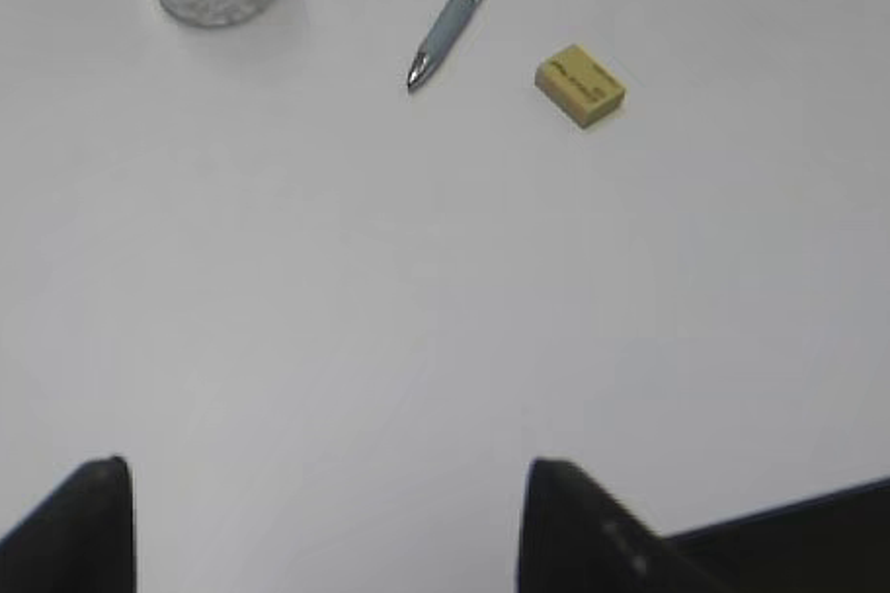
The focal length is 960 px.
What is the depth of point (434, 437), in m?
0.342
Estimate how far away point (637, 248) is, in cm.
37.5
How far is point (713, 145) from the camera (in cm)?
39.6
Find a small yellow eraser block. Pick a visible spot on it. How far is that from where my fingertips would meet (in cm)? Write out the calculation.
Where the fingertips would meet: at (324, 553), depth ≈ 12.0 cm
Small yellow eraser block: at (572, 80), depth ≈ 40.3 cm
Ahead = object depth − fingertip depth = 40.3 − 12.0 = 28.3 cm
Right of the fingertips ≈ 11.0 cm
Down from the fingertips ≈ -11.5 cm
Total distance = √(ahead² + right² + down²) = √(28.3² + 11.0² + (-11.5)²) = 32.5 cm
